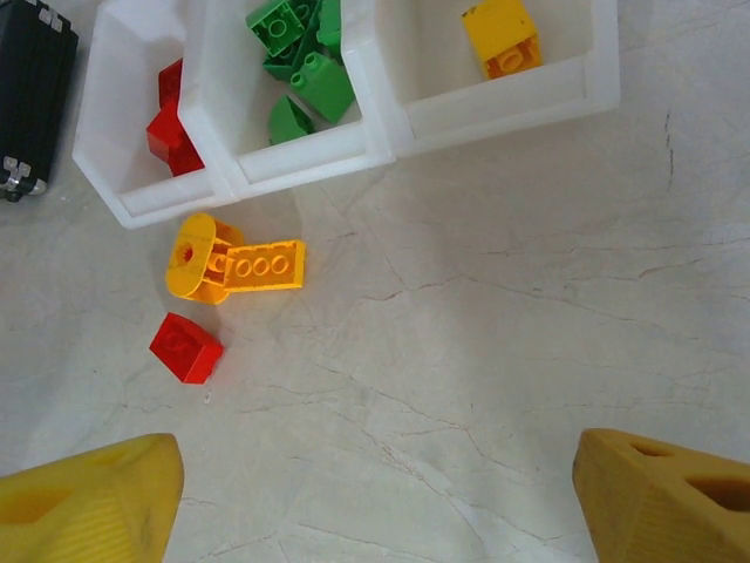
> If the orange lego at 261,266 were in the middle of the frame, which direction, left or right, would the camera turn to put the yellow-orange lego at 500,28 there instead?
right
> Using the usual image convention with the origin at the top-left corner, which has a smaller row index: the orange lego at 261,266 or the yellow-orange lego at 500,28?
the yellow-orange lego
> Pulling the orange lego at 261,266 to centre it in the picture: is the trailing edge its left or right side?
left
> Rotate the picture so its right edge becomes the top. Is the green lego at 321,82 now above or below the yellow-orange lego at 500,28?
below
